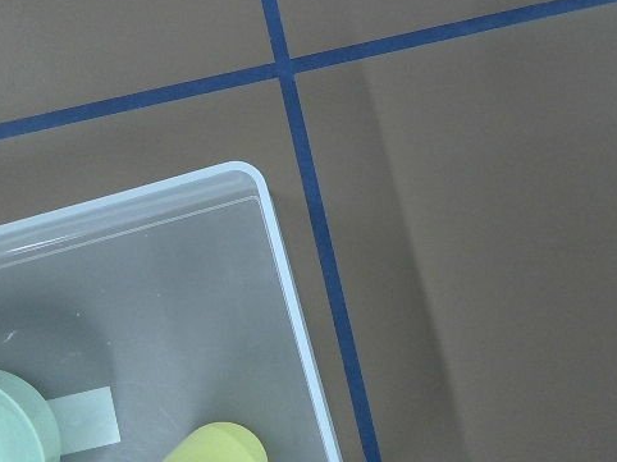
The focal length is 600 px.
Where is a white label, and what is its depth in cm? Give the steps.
Pixel: (86, 416)
Opposite edges: (59, 427), (115, 413)
Apparent size = √((115 − 59)² + (427 − 413)²) = 58 px
True size ≈ 3.6 cm
Depth = focal length × true size / apparent size = 600 × 3.6 / 58 = 37.2 cm
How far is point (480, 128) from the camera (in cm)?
38.4
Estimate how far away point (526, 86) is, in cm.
38.7
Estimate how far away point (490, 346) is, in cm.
37.8
